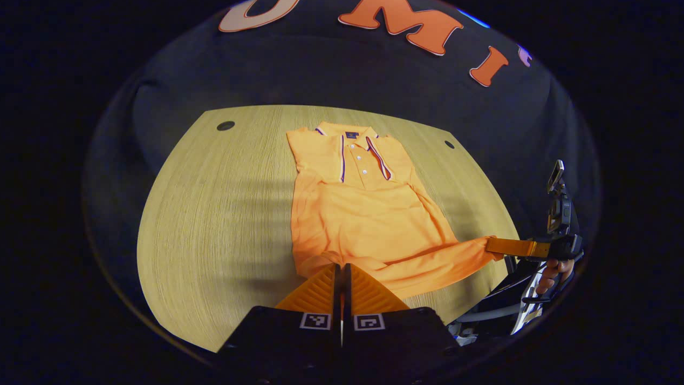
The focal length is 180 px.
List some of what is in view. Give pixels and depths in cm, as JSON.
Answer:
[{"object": "pale wood-grain worktop", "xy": [212, 214], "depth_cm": 24.1}]

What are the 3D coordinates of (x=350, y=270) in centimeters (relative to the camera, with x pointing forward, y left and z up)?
(12.8, -0.7, -7.3)

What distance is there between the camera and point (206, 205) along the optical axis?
247 mm

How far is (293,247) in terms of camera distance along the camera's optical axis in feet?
0.797

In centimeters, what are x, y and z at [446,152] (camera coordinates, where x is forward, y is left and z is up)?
(58.2, -41.6, 18.3)

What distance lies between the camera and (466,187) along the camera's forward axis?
468 millimetres

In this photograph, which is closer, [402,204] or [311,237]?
[311,237]

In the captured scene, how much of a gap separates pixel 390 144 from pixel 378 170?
0.445 ft

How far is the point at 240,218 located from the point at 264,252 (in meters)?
0.079

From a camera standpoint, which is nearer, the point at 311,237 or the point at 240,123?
the point at 311,237

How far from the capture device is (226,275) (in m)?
0.189

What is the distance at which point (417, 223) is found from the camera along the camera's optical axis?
32.3 centimetres

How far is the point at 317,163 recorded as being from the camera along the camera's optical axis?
1.186ft

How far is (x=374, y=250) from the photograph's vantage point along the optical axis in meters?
0.269

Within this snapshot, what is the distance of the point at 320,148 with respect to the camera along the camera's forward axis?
0.397m

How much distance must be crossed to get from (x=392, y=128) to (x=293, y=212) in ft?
1.625

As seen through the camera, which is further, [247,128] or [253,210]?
[247,128]

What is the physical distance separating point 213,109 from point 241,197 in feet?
1.649
